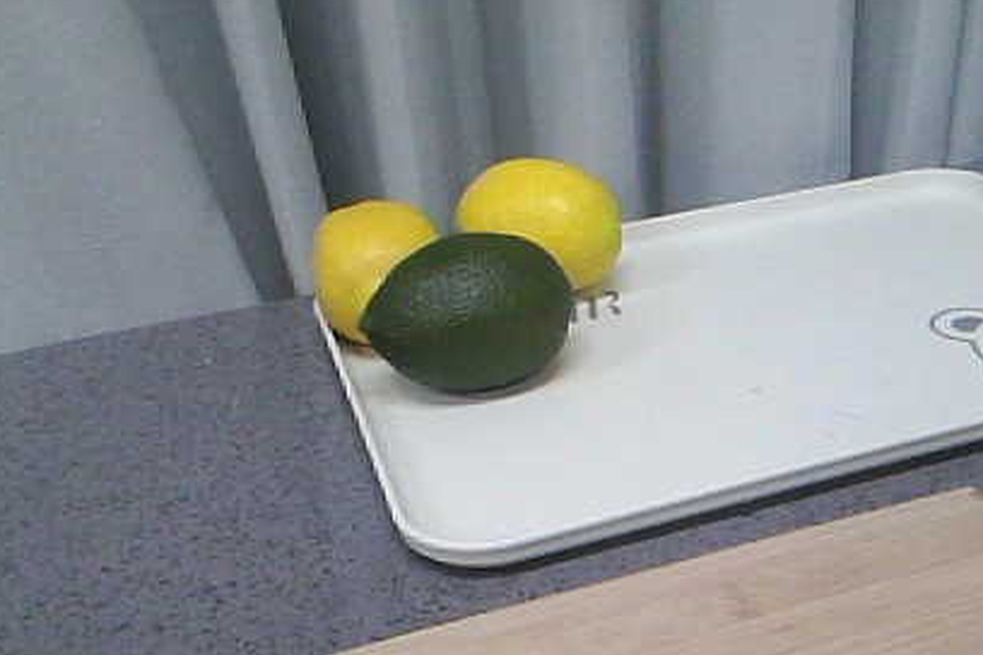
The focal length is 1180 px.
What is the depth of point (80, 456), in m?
0.482
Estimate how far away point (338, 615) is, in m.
0.379
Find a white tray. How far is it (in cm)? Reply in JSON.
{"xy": [786, 340], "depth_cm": 52.7}
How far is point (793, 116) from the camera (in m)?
0.683
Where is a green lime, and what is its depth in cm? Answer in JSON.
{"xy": [471, 314], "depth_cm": 46.2}
